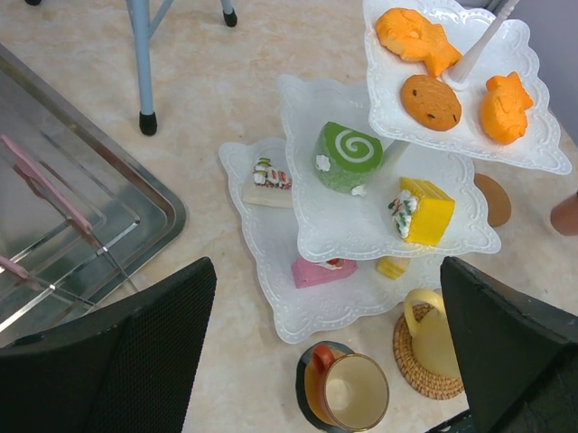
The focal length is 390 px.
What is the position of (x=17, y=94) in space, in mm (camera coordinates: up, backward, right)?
(137, -464, -302)

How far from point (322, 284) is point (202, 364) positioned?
0.491 ft

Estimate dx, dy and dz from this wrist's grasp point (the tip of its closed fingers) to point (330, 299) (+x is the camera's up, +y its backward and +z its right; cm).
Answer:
(-7.3, -28.3, 3.1)

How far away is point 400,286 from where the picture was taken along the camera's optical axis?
460mm

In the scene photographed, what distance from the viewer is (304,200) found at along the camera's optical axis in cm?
32.6

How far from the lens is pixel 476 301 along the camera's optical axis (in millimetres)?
110

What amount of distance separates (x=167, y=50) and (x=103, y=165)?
204 mm

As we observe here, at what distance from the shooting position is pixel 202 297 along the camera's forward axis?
0.136m

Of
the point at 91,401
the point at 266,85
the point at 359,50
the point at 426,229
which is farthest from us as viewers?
the point at 359,50

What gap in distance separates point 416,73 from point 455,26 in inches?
2.29

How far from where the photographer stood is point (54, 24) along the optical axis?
1.715 feet

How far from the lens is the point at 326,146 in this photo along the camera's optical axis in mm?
326

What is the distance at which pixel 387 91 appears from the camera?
0.795 ft

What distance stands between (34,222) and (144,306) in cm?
37.4

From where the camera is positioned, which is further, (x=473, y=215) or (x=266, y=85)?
(x=266, y=85)

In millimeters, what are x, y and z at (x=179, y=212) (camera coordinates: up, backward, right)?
(4, -437, -118)

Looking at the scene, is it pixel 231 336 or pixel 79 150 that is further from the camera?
pixel 79 150

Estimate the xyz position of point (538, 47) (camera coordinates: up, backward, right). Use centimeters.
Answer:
(37.5, -80.5, 55.2)

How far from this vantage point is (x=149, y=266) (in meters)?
0.412

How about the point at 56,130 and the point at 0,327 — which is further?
the point at 56,130

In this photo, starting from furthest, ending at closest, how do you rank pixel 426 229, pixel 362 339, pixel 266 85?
pixel 266 85 → pixel 362 339 → pixel 426 229

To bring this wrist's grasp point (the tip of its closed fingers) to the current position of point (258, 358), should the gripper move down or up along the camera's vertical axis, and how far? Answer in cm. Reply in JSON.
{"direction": "down", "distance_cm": 12.3}

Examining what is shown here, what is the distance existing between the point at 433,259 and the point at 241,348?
0.263 meters

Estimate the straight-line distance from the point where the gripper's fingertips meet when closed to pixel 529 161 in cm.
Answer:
18.3

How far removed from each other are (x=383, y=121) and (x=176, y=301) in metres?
0.163

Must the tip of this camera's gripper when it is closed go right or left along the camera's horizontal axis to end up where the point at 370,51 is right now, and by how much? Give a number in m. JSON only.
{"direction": "right", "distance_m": 0.037}

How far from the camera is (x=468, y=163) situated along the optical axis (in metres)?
0.384
